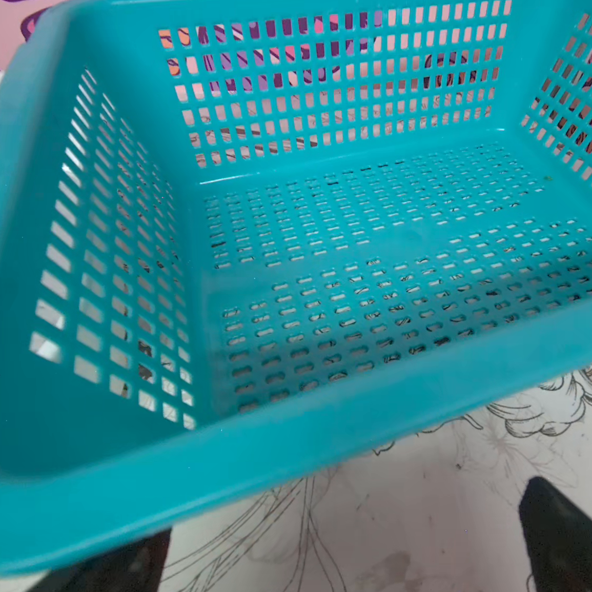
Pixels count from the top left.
**Question:** Please find the distance between the teal basket located at x=304, y=217 and the gripper's fingertips. In cm, please. No need to be exact. Format: JSON
**Answer:** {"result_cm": 19}

